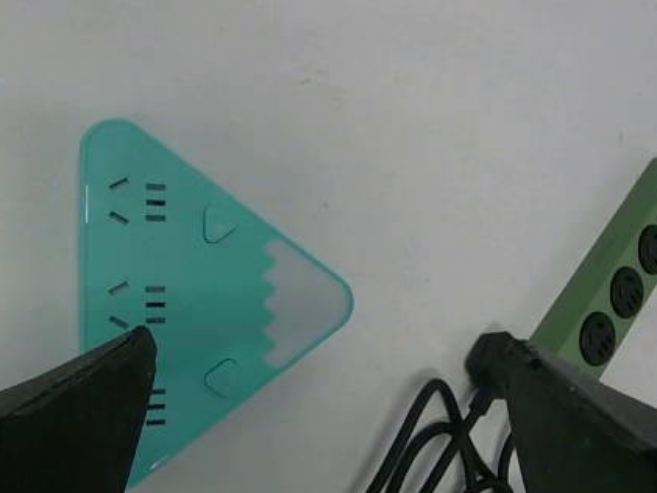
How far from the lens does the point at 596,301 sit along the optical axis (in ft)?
1.318

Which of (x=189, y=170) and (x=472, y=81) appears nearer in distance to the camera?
(x=189, y=170)

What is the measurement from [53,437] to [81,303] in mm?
150

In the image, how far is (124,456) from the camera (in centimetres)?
13.1

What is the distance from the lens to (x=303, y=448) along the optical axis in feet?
1.048

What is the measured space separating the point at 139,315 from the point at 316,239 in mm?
111

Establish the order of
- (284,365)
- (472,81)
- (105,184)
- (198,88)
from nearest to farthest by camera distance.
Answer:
(105,184) < (284,365) < (198,88) < (472,81)

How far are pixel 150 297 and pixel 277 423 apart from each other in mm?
105

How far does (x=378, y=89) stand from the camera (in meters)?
0.353

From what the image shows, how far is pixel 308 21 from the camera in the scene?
1.088 ft

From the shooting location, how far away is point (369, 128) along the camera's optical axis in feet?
1.144

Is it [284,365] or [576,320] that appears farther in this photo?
[576,320]

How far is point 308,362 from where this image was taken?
0.323m

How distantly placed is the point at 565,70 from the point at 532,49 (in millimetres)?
35

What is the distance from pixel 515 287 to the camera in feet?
1.323

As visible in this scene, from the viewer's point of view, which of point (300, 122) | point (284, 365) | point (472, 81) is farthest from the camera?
point (472, 81)

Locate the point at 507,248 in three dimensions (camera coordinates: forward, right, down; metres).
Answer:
(0.401, 0.119, 0.002)

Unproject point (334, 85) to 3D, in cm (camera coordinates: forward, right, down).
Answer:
(33.8, 0.4, -8.8)

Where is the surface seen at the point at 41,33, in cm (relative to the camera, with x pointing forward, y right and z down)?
(26.6, -12.2, -9.0)

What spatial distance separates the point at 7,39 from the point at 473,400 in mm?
302

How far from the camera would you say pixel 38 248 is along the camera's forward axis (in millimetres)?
262

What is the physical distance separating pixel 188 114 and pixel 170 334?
10.9 centimetres

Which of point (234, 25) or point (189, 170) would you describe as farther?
point (234, 25)
